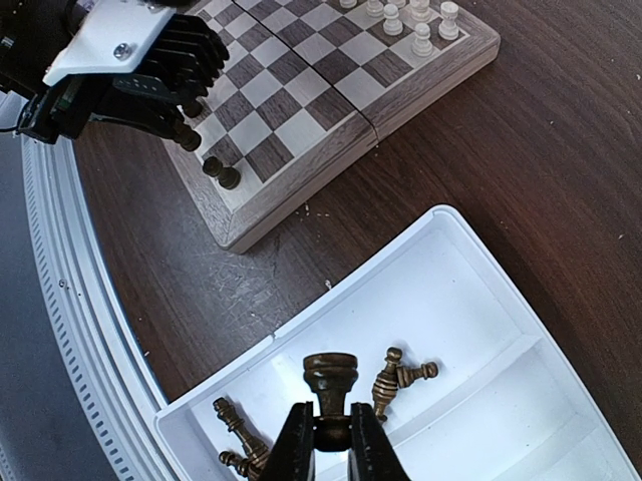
Question: I wonder if the spot at (416, 277) is further away from the camera than the spot at (292, 62). Return a boolean.
Answer: false

Question: Is the spot at (307, 28) further away from the camera than the spot at (432, 281)? Return a boolean.
Answer: true

Question: How much farther than the spot at (147, 52) is the spot at (401, 140) from the camera? No need to be exact. Spell it out.
Answer: fifteen centimetres

Question: What's the camera's distance to the spot at (128, 217)? No need to be exact. Spell it out.
Answer: thirty-one centimetres

